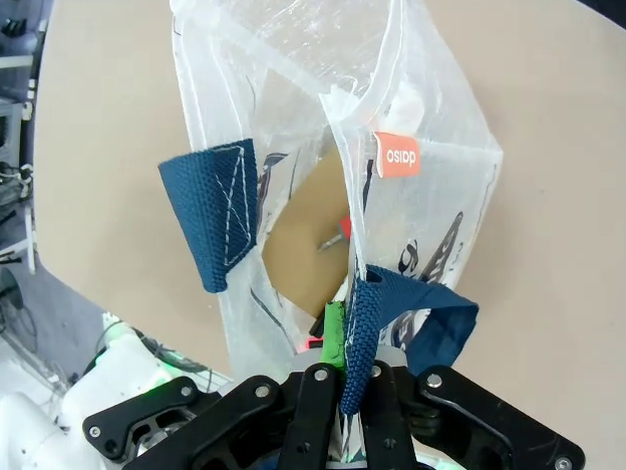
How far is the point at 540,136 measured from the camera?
30.0cm

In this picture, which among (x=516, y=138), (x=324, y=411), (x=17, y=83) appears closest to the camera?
(x=324, y=411)

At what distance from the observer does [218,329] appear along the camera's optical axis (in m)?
0.460

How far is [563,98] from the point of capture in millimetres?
282

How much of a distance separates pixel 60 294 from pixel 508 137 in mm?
2089

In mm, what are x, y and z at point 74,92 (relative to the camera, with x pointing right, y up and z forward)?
(-353, 212, 431)

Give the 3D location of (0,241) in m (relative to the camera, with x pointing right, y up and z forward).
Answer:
(-1.839, -0.026, 1.582)

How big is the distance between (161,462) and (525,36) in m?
0.407

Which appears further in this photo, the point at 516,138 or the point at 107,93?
the point at 107,93

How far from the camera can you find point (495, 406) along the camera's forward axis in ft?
0.277

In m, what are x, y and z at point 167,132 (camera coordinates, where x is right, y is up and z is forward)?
(-0.177, 0.125, 0.407)

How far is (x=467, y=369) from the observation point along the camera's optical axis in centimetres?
38.0

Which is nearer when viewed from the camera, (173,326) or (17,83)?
(173,326)

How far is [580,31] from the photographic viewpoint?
256 mm

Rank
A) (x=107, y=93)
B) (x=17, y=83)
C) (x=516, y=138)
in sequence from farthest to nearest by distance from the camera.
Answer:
(x=17, y=83)
(x=107, y=93)
(x=516, y=138)

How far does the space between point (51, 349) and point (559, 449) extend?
257.3cm

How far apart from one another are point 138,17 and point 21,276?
214.4 cm

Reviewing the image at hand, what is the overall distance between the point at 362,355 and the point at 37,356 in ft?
9.171

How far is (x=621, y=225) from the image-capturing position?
0.959 ft

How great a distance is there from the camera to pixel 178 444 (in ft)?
0.276

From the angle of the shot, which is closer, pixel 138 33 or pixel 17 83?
pixel 138 33

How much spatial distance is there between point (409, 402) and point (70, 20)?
634 mm

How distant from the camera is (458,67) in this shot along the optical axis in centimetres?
30.2
